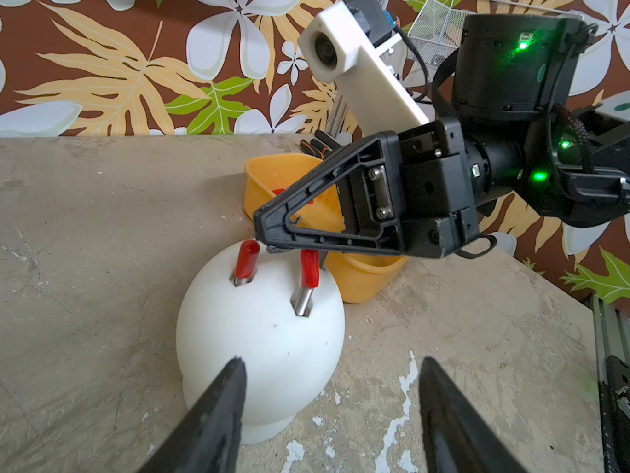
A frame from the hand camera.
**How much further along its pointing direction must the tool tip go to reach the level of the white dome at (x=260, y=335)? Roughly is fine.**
6 centimeters

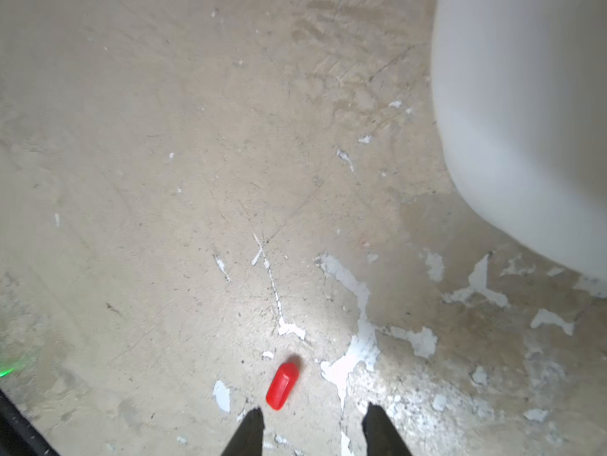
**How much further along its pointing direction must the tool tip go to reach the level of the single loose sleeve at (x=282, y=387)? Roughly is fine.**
5 centimeters

